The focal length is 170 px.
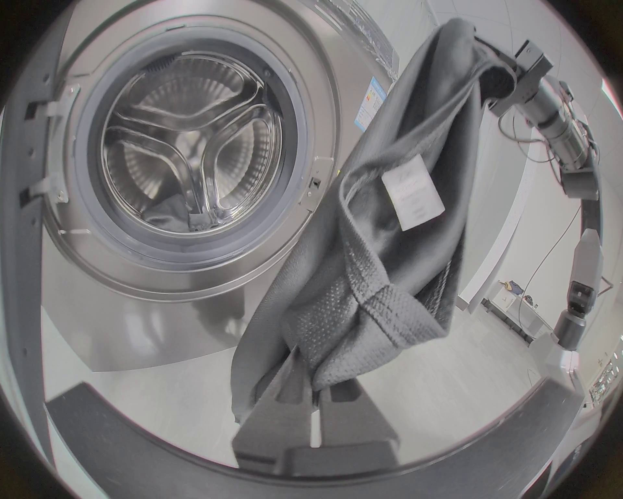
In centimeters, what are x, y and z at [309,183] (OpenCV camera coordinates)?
(-0.3, -11.8, 29.2)

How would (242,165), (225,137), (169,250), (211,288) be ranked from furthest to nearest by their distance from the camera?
(242,165)
(225,137)
(211,288)
(169,250)

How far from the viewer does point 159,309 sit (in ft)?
0.71

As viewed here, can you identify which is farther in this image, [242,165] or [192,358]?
[242,165]

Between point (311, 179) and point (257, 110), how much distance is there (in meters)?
0.34

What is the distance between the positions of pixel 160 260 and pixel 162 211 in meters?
0.14

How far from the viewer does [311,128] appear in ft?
0.76

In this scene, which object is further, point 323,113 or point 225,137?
point 225,137

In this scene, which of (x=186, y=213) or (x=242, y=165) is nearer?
(x=186, y=213)

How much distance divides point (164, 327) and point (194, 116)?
0.48 m

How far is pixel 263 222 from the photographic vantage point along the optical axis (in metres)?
0.28

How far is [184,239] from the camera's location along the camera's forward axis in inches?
10.06

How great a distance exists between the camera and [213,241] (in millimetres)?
281

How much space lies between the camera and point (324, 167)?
290 mm

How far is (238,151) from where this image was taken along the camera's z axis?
1.424 ft

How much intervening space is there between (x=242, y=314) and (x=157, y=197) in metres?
0.39

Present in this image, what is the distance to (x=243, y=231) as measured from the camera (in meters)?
0.29

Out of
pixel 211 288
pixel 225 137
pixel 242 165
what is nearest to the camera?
pixel 211 288

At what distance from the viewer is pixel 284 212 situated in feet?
0.94

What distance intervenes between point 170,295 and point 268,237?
198 mm

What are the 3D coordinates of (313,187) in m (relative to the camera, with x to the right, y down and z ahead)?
(0.005, -0.115, 0.301)

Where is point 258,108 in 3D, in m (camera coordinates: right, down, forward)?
(-0.153, -0.414, 0.395)

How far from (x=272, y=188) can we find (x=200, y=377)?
455mm
